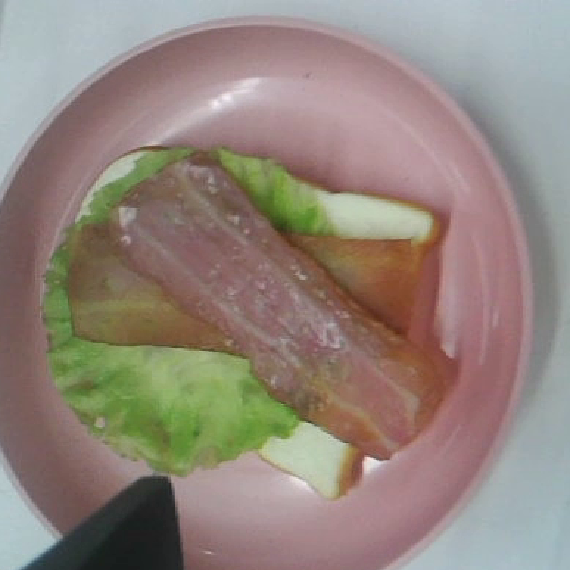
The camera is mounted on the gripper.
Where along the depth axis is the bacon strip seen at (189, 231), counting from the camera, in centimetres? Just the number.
25.8
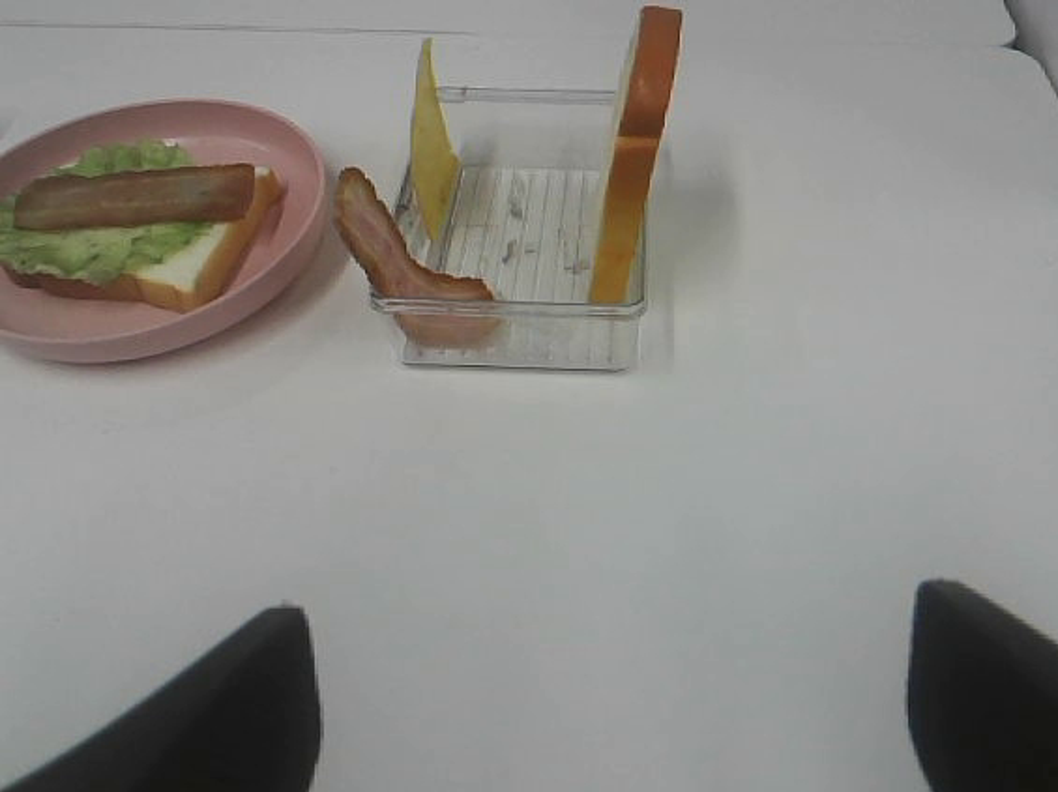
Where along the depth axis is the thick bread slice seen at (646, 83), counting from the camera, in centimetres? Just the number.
42.4
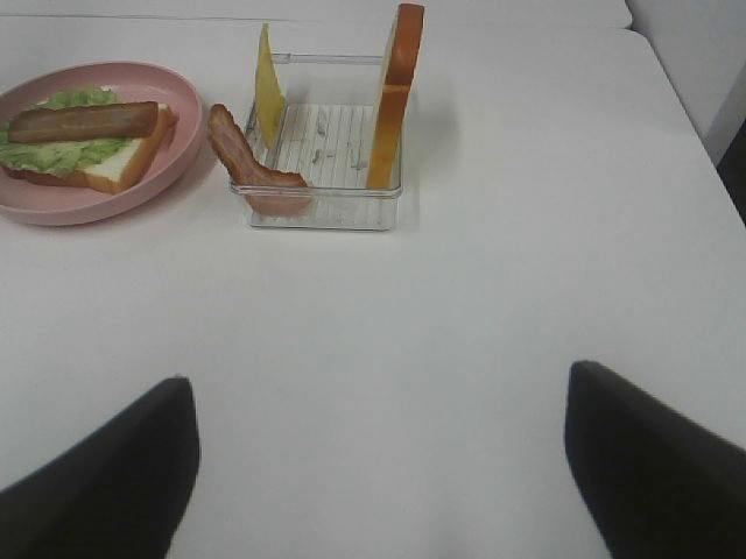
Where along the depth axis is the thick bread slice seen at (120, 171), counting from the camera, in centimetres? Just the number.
48.8
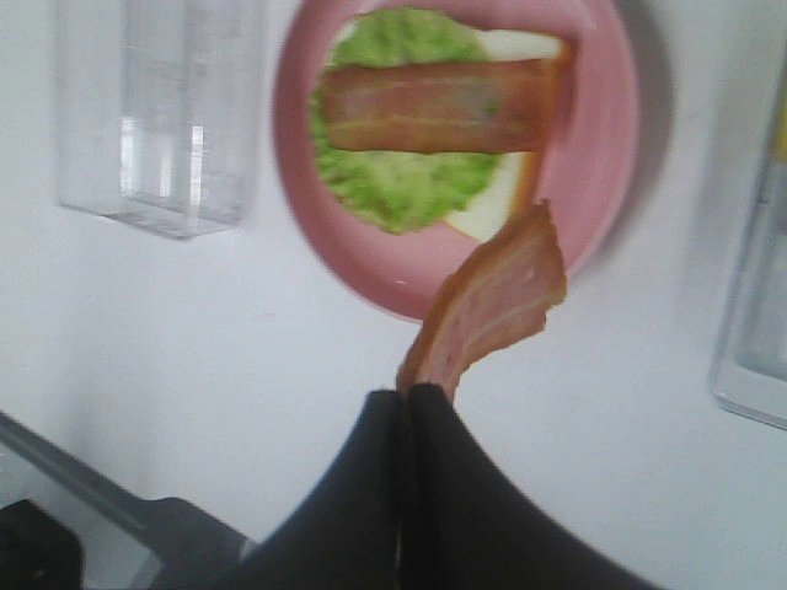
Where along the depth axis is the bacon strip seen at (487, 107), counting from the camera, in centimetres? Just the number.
29.4
